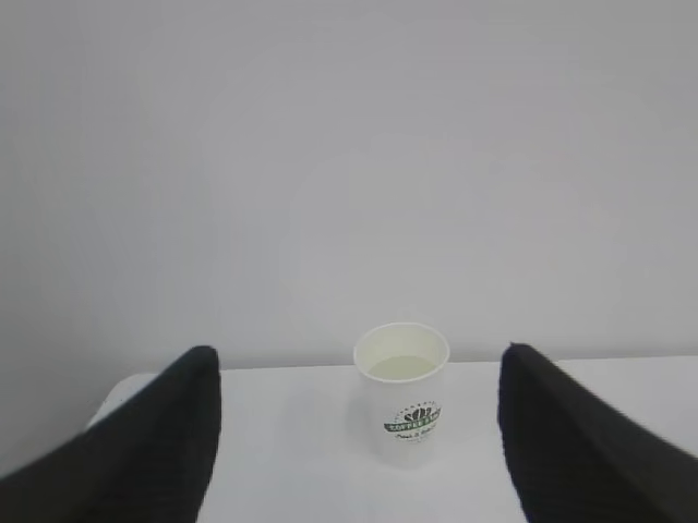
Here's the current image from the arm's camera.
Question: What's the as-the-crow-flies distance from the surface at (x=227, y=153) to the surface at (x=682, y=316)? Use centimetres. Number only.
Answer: 53.8

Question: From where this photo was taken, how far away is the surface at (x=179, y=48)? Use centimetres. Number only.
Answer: 50.3

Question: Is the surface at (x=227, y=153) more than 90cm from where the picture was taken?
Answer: No

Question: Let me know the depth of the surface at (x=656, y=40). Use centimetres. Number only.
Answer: 47.8

